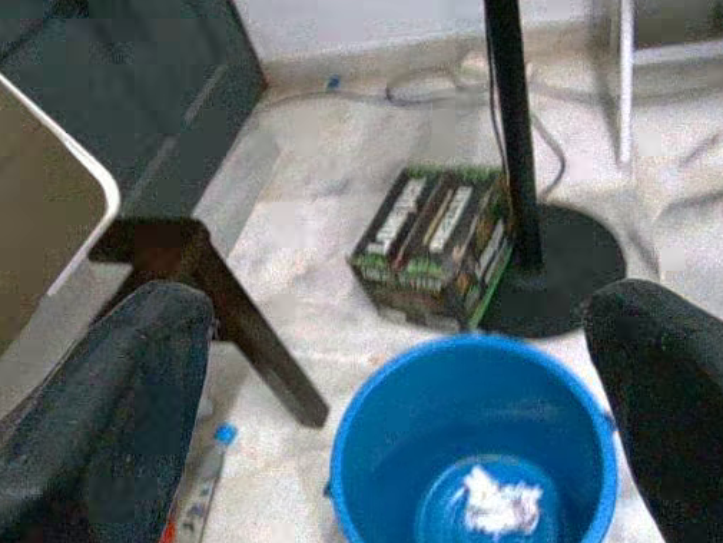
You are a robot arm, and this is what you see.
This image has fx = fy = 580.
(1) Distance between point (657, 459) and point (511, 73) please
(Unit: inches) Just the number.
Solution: 27.7
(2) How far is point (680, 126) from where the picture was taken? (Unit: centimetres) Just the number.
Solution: 106.5
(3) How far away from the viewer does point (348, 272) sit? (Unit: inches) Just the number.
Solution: 42.9
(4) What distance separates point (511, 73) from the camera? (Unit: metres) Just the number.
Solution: 0.716
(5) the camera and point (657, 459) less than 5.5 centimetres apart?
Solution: No.
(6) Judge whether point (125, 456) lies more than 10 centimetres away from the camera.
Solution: No.
